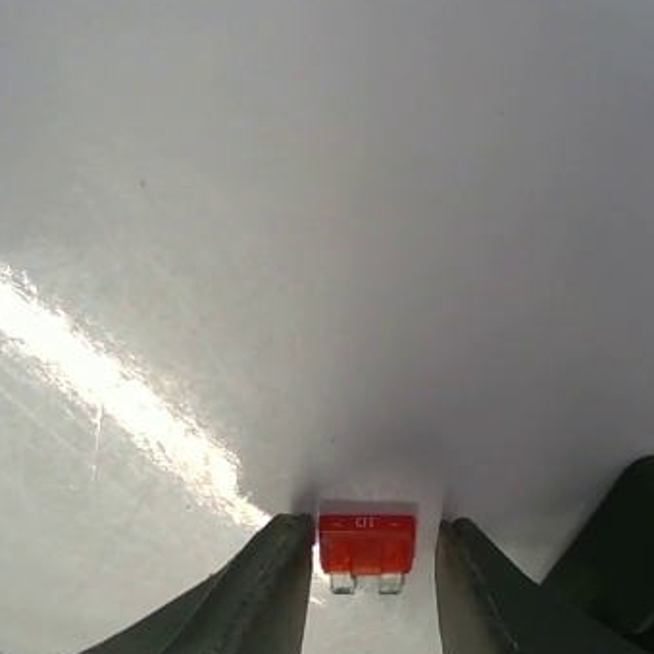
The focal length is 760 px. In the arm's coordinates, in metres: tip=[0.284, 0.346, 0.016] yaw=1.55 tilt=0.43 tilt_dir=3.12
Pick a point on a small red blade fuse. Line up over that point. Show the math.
Small red blade fuse: at (366, 545)
Spot straight below the gripper: (357, 531)
Gap right in the picture ≈ 0.002 m
Gap up in the picture ≈ -0.001 m
Picture right, in the arm's axes = (cos(yaw), sin(yaw)) = (cos(1.55), sin(1.55)) = (0.021, 1.000)
Picture up, in the arm's axes = (-sin(yaw), cos(yaw)) = (-1.000, 0.021)
Move = gap right * picture right + gap up * picture up = 0.002 * (0.021, 1.000) + (-0.001) * (-1.000, 0.021) = (0.001, 0.002) m
Goal = tip + move = (0.284, 0.346) + (0.001, 0.002) = (0.285, 0.348) m
Distance to move = sqrt(0.001^2 + 0.002^2) = 0.002 m
Lined up before the move (within 0.02 m)? 0.002 < 0.02, so yes
